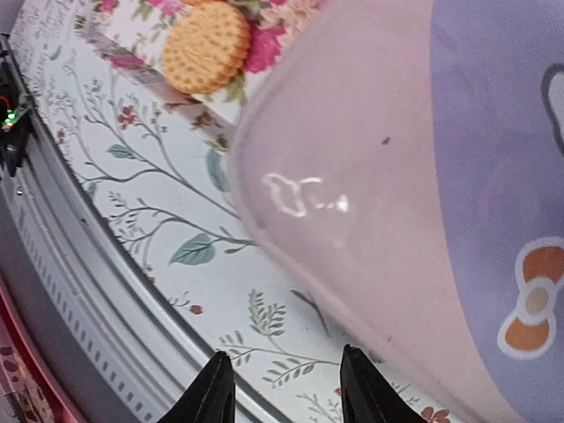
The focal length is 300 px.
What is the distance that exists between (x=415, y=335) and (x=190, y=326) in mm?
137

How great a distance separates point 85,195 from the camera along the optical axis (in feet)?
0.60

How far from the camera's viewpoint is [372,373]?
0.07 m

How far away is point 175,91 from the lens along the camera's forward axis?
13.6 cm

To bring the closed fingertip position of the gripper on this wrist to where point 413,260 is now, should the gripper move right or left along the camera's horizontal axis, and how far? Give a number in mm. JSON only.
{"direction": "right", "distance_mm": 22}

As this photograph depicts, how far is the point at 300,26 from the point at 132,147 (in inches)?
4.53

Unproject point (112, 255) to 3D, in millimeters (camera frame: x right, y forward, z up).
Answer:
(-113, 175, -30)

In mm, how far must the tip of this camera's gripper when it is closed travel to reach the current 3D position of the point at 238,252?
60

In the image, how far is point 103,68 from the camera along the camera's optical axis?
0.17m

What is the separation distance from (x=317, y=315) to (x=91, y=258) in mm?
166

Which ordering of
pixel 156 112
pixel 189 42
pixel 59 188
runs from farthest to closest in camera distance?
pixel 59 188, pixel 156 112, pixel 189 42

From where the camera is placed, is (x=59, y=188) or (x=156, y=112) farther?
(x=59, y=188)

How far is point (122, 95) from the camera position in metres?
0.16

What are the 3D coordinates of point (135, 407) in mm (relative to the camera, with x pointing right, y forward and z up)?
(-121, 189, -163)

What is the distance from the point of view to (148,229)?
0.524 feet

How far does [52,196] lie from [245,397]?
22.0 cm

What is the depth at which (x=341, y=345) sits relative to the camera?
0.407 feet

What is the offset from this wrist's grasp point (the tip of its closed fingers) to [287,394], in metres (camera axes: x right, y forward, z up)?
(0.001, 0.043, -0.044)

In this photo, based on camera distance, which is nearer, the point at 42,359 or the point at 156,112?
the point at 156,112

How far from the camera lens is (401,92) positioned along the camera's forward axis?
4.6cm

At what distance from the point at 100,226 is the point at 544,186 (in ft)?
0.72

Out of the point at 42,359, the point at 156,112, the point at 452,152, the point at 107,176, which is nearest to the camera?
the point at 452,152

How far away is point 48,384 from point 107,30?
379mm

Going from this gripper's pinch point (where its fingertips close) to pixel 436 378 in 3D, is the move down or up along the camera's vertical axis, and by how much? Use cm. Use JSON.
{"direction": "up", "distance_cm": 1.9}

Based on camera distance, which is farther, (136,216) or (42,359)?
(42,359)

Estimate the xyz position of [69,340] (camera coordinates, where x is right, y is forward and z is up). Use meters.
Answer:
(-0.205, 0.219, -0.126)

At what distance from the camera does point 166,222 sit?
6.06 inches
